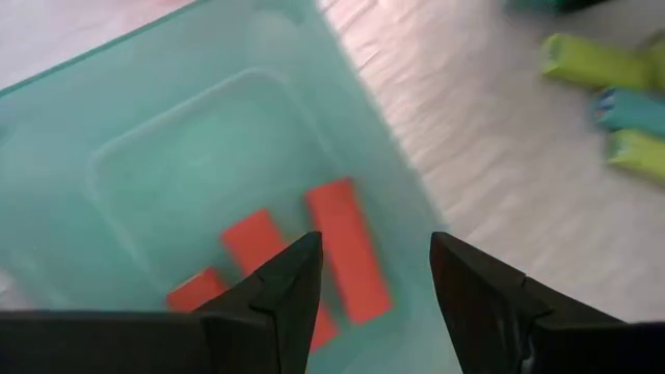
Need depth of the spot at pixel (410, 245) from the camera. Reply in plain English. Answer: It's roughly 20.2 cm from the lens.
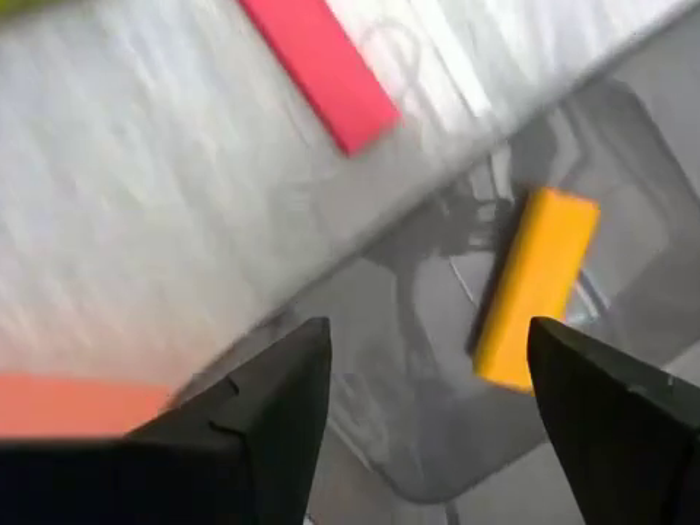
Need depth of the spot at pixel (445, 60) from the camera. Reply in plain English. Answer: It's roughly 17.8 cm from the lens.
